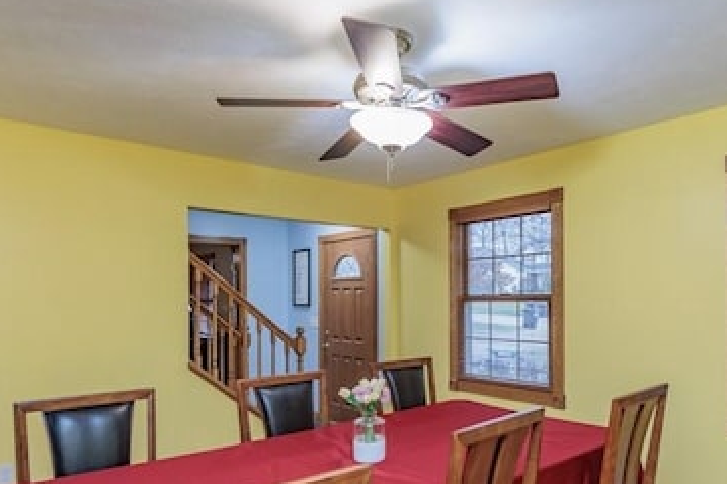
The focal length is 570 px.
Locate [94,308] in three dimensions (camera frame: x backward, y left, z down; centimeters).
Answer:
(-353, 159, 42)

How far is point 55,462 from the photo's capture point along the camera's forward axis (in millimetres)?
2115

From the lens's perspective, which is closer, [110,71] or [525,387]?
[110,71]

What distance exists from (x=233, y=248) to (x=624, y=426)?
5.07 metres

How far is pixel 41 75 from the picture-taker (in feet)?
9.10

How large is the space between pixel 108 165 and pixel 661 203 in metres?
3.31

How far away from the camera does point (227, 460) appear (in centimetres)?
208

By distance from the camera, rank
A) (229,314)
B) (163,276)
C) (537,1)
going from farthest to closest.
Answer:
(229,314) → (163,276) → (537,1)

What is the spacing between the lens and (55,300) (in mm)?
3424

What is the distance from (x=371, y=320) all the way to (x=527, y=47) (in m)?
3.31

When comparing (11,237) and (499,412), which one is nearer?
(499,412)

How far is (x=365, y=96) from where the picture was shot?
2.05 m

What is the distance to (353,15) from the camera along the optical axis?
212 centimetres

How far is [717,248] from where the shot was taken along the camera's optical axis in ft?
9.60

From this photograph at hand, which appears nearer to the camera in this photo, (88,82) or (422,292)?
(88,82)

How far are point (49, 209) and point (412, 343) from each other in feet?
9.17

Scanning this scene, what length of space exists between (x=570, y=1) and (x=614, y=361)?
224 centimetres

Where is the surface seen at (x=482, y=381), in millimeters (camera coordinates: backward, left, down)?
(-4225, -931, 1086)

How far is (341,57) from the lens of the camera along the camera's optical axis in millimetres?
2490

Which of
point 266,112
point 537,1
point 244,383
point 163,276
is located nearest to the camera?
point 537,1

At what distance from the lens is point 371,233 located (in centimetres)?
530

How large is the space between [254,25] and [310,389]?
161 cm

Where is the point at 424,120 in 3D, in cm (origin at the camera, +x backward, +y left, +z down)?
(-209, -23, -43)
